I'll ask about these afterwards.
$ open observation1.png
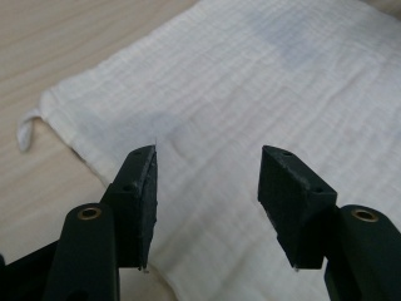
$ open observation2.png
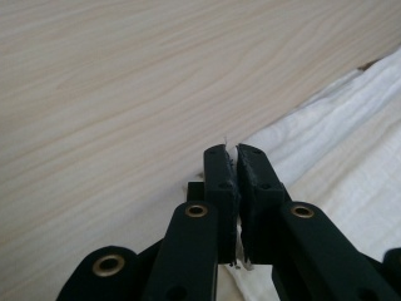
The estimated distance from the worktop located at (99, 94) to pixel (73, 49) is 6.6 cm.
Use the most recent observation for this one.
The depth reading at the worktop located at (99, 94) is 21.9 cm.
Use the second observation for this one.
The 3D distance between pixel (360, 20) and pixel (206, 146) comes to 24.6 cm.
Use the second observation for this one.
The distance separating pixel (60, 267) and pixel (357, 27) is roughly 34.5 cm.
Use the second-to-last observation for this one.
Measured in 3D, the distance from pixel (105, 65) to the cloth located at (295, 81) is 14.7 cm.
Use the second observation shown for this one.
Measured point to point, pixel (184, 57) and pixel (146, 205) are 14.5 cm apart.
